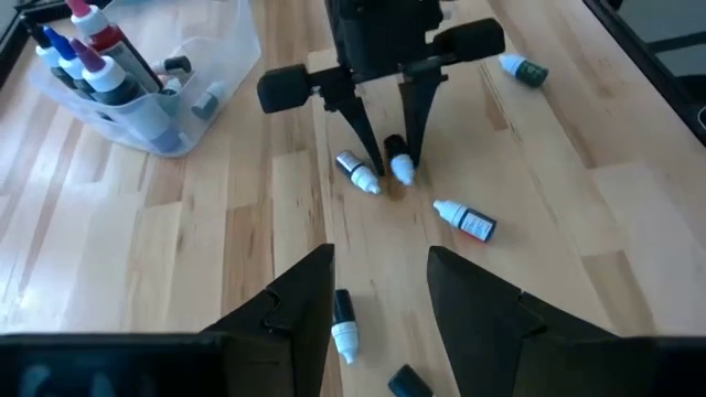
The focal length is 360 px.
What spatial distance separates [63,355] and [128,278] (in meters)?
0.319

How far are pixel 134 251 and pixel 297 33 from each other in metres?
0.316

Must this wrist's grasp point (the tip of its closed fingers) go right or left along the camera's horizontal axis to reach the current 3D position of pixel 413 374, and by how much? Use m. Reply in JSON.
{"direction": "right", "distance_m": 0.027}

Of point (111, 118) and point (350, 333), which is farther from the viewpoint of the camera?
point (111, 118)

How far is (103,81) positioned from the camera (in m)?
0.290

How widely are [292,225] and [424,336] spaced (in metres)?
0.139

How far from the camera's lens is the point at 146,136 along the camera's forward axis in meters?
0.331

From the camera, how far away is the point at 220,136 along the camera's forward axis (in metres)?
0.374

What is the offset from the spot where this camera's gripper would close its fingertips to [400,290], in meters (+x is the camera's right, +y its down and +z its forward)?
(0.024, 0.047, 0.156)

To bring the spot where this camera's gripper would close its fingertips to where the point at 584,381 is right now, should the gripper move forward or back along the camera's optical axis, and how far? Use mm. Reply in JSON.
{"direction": "back", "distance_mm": 66}

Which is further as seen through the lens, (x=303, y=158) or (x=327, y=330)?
(x=303, y=158)

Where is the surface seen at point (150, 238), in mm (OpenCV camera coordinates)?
(-185, 34, 320)

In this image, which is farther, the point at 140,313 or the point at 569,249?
the point at 140,313

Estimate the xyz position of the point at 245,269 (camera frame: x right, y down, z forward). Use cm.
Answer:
(-9.0, 5.6, 29.2)

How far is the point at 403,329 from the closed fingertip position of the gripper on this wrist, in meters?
0.161

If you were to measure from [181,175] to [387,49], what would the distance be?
9.50 inches

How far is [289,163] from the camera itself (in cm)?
34.3

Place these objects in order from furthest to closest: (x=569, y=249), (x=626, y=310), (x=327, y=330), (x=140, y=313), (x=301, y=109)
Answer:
(x=301, y=109)
(x=140, y=313)
(x=569, y=249)
(x=626, y=310)
(x=327, y=330)

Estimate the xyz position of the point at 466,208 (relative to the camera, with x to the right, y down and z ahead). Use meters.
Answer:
(0.085, 0.006, 0.274)

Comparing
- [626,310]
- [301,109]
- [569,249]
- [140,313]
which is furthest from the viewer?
[301,109]

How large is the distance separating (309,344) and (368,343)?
0.625 ft

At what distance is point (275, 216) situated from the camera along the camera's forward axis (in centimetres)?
31.5

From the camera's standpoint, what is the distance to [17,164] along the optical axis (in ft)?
1.293

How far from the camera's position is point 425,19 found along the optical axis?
0.233 m

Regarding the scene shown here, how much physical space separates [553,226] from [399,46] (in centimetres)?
17.8

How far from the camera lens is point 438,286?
9.5 centimetres

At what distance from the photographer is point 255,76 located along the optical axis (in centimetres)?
41.7
